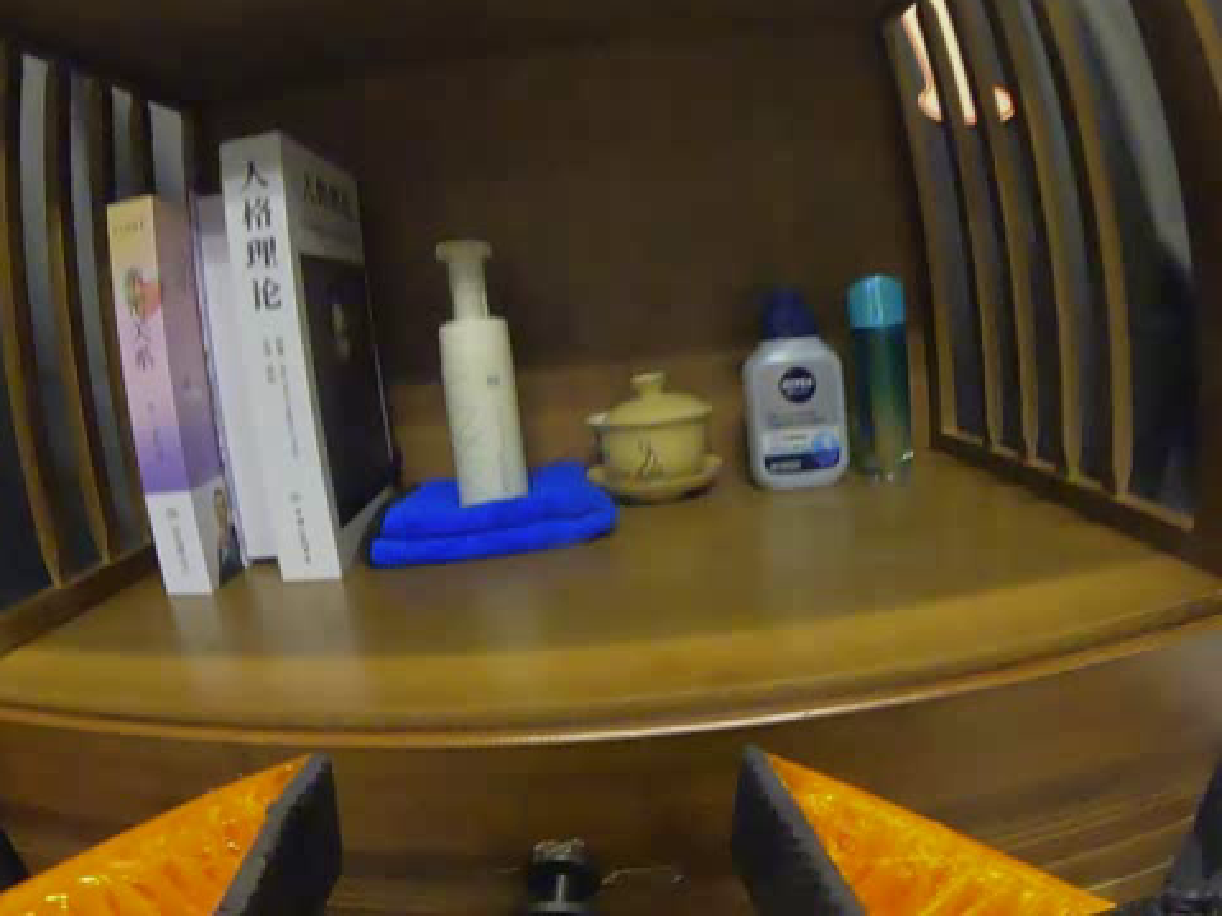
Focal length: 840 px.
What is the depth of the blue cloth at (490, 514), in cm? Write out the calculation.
Real span ≈ 12.5 cm
Opposite edges: (379, 529), (609, 499)
Span in pixels = sqrt((609 - 379)^2 + (529 - 499)^2) = 232 px
Depth = focal length * real span / span in pixels = 840 * 12.5 / 232 = 45.3 cm
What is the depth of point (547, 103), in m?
0.56
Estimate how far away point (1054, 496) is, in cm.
39.0
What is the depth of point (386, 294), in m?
0.59
